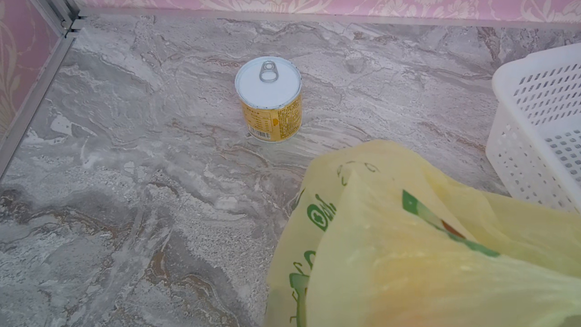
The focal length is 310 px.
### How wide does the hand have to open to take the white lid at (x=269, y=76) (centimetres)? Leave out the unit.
7.4

